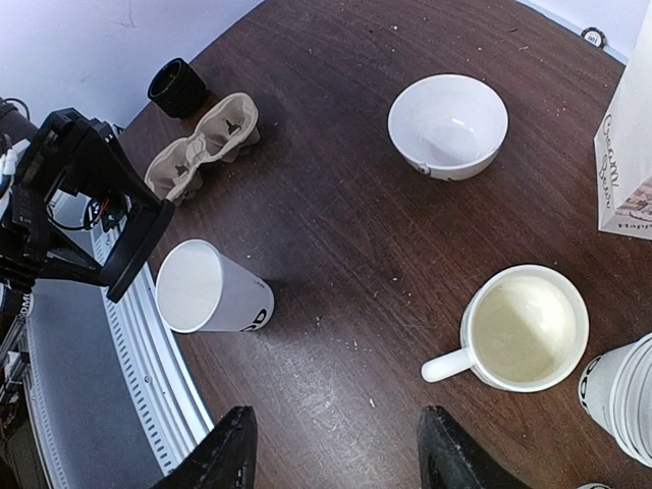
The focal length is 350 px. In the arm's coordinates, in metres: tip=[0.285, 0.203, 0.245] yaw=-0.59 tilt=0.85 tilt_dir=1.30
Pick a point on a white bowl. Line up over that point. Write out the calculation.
White bowl: pixel (446, 122)
Spot straight below the gripper: (422, 386)
Error right in the image ≈ 0.059 m
Error up in the image ≈ 0.266 m
Image right, in the arm's axes = (cos(yaw), sin(yaw)) = (cos(-0.59), sin(-0.59)) = (0.831, -0.556)
Image up, in the arm's axes = (-sin(yaw), cos(yaw)) = (0.556, 0.831)
Move = error right × image right + error up × image up = 0.059 × (0.831, -0.556) + 0.266 × (0.556, 0.831) = (0.197, 0.188) m
Goal = tip + move = (0.285, 0.203) + (0.197, 0.188) = (0.482, 0.391) m
Length of the move = √(0.197² + 0.188²) = 0.272 m
Lined up before moving (within 0.02 m)? 0.272 ≥ 0.02, so no
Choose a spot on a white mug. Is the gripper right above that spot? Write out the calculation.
White mug: pixel (524, 333)
Spot straight below the gripper: (422, 386)
Error right in the image ≈ 0.097 m
Error up in the image ≈ 0.037 m
Image right, in the arm's axes = (cos(yaw), sin(yaw)) = (cos(-0.59), sin(-0.59)) = (0.831, -0.556)
Image up, in the arm's axes = (-sin(yaw), cos(yaw)) = (0.556, 0.831)
Move = error right × image right + error up × image up = 0.097 × (0.831, -0.556) + 0.037 × (0.556, 0.831) = (0.101, -0.023) m
Goal = tip + move = (0.285, 0.203) + (0.101, -0.023) = (0.386, 0.180) m
Length of the move = √(0.101² + (-0.023)²) = 0.104 m
Lined up (within 0.02 m)? 0.104 ≥ 0.02, so no
